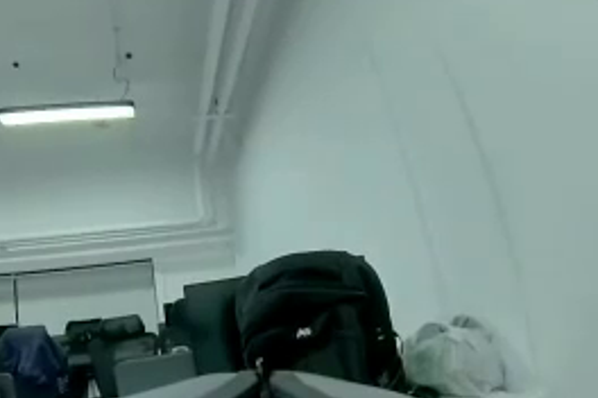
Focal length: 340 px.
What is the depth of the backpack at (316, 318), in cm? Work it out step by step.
Real span ~ 30.5 cm
Opposite edges: (236, 318), (388, 318)
Span in pixels = 388 - 236 = 152 px
Depth = focal length * real span / span in pixels = 340 * 30.5 / 152 = 68.2 cm
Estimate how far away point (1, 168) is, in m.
3.241
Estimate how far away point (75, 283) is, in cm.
361.0
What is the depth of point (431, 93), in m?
1.035
